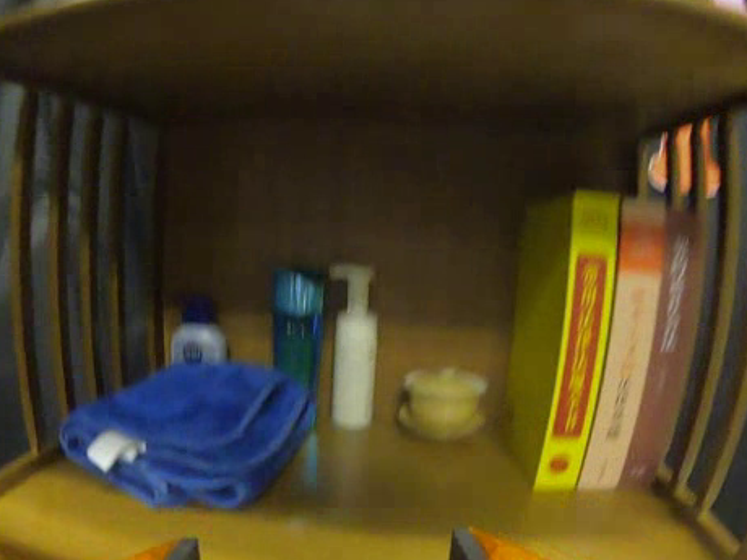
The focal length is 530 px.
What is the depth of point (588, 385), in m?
0.407
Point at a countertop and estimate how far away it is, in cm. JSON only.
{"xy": [382, 541], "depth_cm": 35.5}
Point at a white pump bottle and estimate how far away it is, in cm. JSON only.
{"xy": [353, 349], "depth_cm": 56.7}
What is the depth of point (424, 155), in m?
0.567
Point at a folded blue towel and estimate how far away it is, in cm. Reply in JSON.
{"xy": [195, 430], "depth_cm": 41.1}
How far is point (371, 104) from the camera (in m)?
0.500
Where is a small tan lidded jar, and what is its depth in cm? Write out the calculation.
Pixel: (444, 401)
Opposite edges: (397, 404), (484, 404)
Apparent size = 484 − 397 = 87 px
Real size ≈ 9.4 cm
Distance = focal length × real size / apparent size = 530 × 9.4 / 87 = 57.3 cm
